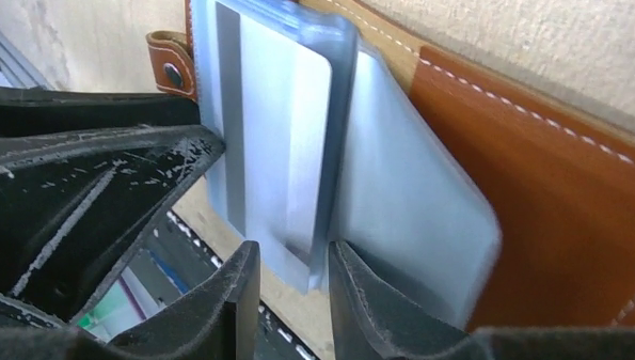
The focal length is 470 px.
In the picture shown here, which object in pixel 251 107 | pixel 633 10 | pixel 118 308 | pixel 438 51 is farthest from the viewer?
pixel 118 308

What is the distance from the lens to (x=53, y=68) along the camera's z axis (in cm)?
37.5

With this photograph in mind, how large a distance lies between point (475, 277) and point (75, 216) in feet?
0.394

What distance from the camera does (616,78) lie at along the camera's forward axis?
78 millimetres

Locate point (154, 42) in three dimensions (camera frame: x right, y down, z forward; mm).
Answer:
(-63, -53, 177)

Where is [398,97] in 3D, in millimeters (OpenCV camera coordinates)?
(18, -18, 104)

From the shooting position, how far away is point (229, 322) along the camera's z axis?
8.3 centimetres

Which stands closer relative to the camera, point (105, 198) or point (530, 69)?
point (530, 69)

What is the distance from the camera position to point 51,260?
0.472ft

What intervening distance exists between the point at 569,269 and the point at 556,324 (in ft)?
0.048

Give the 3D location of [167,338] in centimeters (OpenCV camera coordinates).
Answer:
(-2.4, 2.5, 7.1)

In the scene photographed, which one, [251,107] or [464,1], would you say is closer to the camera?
[464,1]

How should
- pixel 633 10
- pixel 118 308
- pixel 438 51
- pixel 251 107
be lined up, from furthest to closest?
pixel 118 308
pixel 251 107
pixel 438 51
pixel 633 10

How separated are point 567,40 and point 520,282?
51 mm

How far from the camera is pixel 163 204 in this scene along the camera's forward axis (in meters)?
0.159

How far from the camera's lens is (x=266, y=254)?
17.0cm

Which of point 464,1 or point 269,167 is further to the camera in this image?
point 269,167

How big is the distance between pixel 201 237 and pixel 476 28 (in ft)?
0.664

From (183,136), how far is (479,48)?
0.321 ft

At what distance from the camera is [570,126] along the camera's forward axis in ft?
0.270

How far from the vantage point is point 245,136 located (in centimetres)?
14.8

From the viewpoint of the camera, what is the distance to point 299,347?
0.684 ft

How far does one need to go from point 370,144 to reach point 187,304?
2.25 inches
